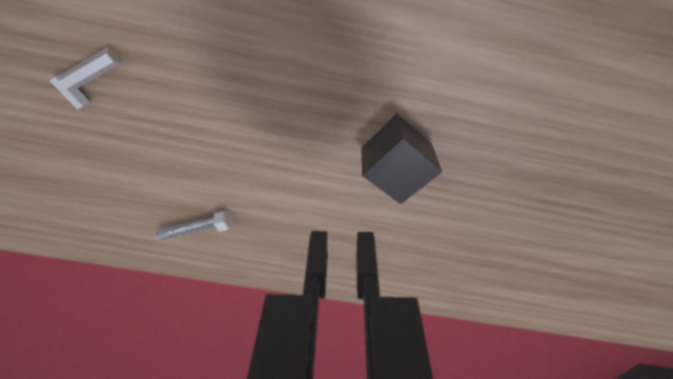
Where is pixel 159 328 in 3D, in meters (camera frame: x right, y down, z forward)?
(-1.010, 0.794, 1.883)

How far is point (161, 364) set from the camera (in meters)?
2.160

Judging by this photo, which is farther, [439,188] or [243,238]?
[243,238]

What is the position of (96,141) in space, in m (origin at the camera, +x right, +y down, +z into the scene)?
(-0.143, -0.029, 0.197)

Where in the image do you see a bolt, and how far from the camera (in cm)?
(218, 221), 21.7 cm

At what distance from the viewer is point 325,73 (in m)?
0.167

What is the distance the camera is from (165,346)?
2.009m

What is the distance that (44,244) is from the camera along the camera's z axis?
0.257 m

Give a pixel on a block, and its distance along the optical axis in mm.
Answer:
[399,160], 163 mm

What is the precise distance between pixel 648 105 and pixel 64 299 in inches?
91.32

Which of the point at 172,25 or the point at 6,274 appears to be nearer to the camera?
the point at 172,25

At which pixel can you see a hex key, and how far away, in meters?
[85,75], 0.165 meters

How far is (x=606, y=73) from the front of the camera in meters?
0.161

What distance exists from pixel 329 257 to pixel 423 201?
0.276ft

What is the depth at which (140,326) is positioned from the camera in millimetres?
1878

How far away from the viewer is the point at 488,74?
0.537 ft

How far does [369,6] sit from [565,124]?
122mm

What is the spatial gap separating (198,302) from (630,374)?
2.486 metres

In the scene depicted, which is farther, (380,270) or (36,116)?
(380,270)

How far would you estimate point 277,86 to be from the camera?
0.565 feet
